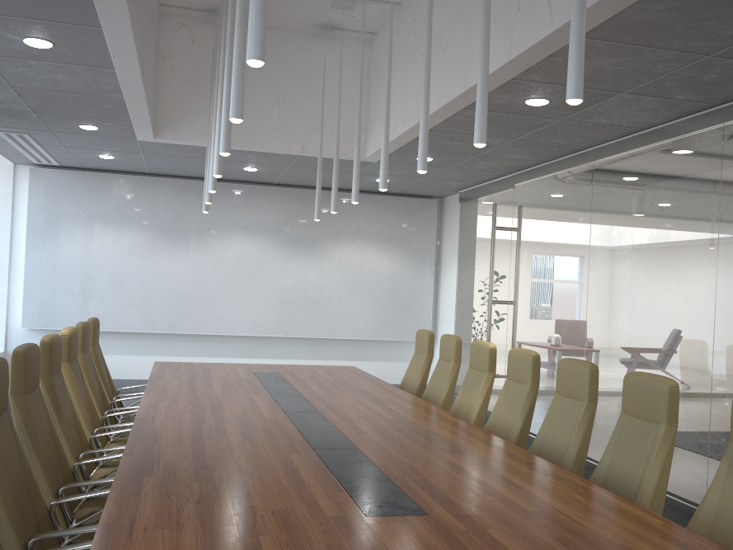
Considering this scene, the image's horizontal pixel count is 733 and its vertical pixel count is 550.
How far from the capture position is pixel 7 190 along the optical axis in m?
11.2

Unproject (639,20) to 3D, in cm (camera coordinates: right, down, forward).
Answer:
(164, -153, 443)

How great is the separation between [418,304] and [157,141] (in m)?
5.55

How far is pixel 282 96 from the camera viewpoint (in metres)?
9.11

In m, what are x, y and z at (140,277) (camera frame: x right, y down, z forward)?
(-3.58, 0.04, 11.54)

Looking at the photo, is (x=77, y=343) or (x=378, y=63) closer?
(x=77, y=343)

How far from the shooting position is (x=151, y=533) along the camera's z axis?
259 cm

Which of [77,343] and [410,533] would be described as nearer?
[410,533]

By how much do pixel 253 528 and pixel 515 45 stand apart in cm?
384

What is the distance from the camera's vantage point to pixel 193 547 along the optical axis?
8.11 ft

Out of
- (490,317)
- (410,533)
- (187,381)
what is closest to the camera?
(410,533)

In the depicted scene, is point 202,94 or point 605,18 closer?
point 605,18

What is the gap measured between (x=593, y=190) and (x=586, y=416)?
401 cm

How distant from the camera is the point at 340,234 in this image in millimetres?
12341

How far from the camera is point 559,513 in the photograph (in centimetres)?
310

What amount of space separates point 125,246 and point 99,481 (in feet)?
26.5

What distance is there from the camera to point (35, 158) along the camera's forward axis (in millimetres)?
10736

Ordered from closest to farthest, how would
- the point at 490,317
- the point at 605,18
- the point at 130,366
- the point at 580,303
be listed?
the point at 605,18
the point at 580,303
the point at 490,317
the point at 130,366

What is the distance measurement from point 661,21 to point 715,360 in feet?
9.98

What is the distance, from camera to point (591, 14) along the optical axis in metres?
4.35

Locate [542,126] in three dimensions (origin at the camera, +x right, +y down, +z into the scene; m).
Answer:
(1.74, -1.46, 7.25)

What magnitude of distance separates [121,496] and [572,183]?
682cm

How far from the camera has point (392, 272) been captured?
41.2 feet
